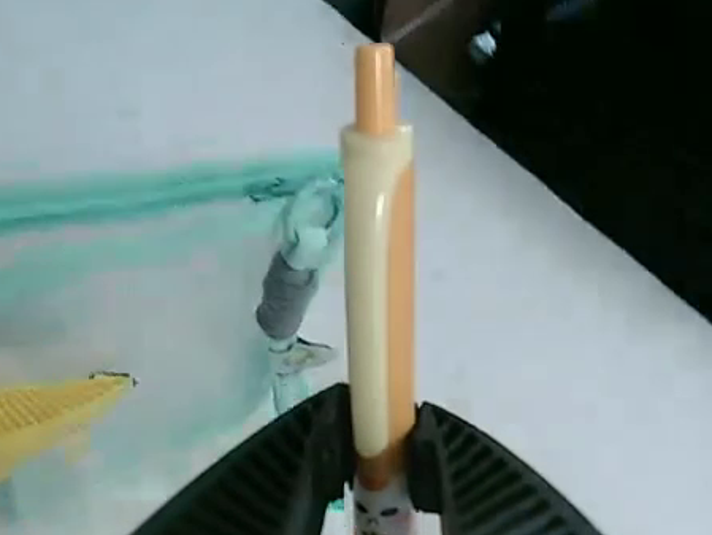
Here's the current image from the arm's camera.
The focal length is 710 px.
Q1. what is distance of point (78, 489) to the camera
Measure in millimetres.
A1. 356 mm

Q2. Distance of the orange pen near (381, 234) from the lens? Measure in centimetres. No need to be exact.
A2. 12 cm

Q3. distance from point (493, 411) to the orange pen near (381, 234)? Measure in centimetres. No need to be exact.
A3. 34 cm

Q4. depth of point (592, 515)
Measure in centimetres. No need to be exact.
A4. 41 cm

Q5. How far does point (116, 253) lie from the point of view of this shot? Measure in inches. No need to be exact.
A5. 17 in

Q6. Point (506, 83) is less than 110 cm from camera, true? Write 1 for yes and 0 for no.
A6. 1

